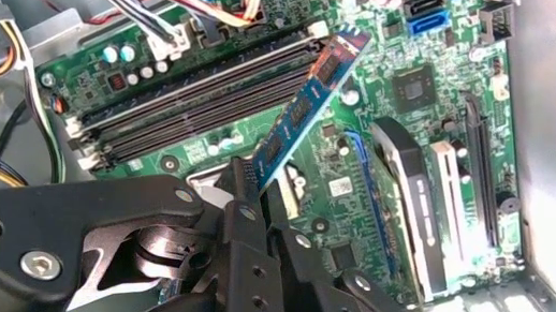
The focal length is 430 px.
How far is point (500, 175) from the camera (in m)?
0.254
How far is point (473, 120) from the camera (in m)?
0.225
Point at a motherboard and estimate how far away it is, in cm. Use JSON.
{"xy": [400, 180], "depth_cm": 18.7}
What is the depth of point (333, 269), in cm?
29.8
